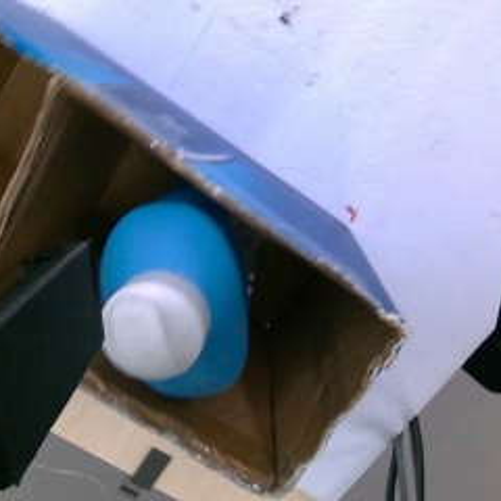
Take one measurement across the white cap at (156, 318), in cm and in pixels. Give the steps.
Actual size ≈ 3.2 cm
Edge pixels: (156, 272), (156, 378)
Apparent size = 378 - 272 = 106 px
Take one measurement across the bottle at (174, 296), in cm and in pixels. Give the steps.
Actual size ≈ 7.5 cm
Edge pixels: (174, 193), (174, 395)
Apparent size = 395 - 193 = 202 px
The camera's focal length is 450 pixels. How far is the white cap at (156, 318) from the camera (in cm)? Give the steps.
Depth = focal length · actual size / apparent size = 450 · 3.2 / 106 = 13.6 cm
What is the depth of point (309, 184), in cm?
32.2
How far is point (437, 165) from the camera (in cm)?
31.6
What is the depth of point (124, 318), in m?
0.129
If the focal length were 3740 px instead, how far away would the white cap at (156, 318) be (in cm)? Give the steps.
Depth = focal length · actual size / apparent size = 3740 · 3.2 / 106 = 112.9 cm
